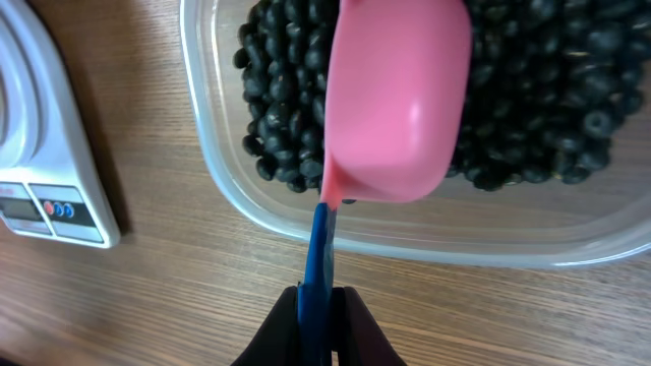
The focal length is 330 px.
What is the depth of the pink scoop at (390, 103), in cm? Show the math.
Actual size ≈ 4.4 cm
Opposite edges: (327, 101), (462, 107)
Size in the image = √((462 - 327)² + (107 - 101)²) = 135 px
Distance = focal length · actual size / size in the image = 330 · 4.4 / 135 = 10.8 cm
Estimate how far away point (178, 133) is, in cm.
23.2
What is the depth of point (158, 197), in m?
0.261
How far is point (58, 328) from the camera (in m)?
0.410
